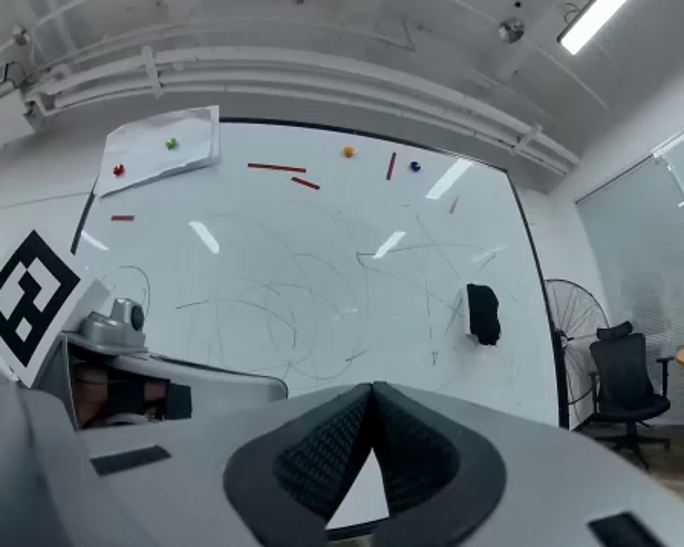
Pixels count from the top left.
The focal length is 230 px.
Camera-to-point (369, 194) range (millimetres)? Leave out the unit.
506
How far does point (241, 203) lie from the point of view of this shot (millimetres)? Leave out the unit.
445
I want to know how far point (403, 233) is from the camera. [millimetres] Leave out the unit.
491
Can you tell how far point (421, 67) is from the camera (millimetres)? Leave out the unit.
1354
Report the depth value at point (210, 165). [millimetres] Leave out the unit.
459
